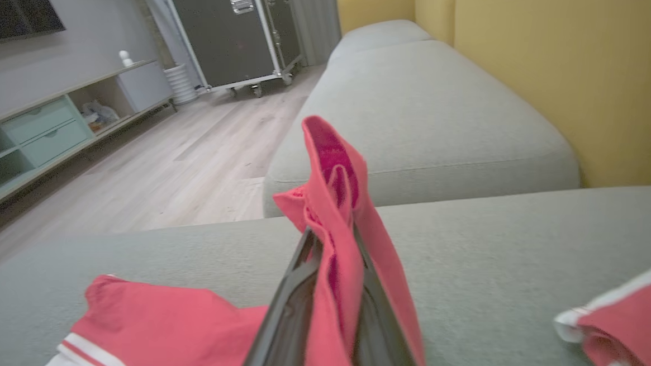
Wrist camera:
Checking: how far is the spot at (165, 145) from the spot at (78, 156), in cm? 91.4 cm
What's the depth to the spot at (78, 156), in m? 2.216 m
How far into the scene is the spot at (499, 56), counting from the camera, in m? 0.765 m
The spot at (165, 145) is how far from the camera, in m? 1.965 m
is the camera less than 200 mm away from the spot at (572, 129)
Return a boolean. false
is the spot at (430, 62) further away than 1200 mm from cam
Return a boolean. false
